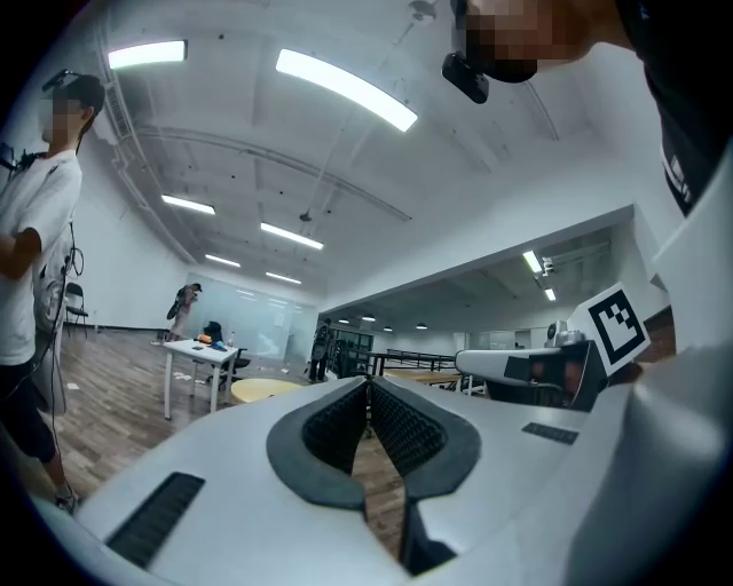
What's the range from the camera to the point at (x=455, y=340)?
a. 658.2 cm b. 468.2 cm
a. 658.2 cm
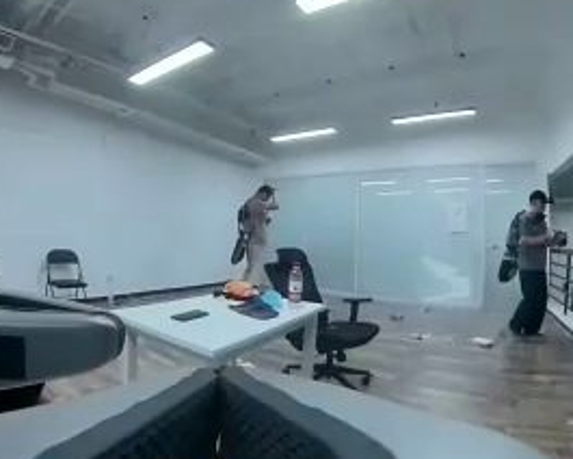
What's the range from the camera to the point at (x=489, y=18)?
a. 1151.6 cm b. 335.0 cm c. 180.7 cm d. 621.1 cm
b. 335.0 cm
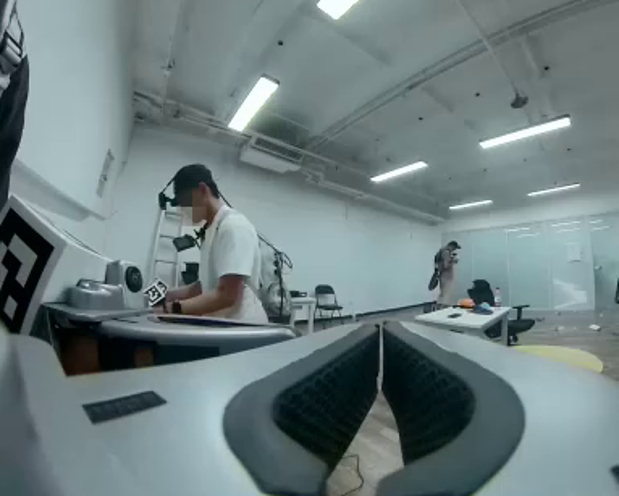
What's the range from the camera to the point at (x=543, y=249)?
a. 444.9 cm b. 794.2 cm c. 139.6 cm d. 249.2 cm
a. 444.9 cm
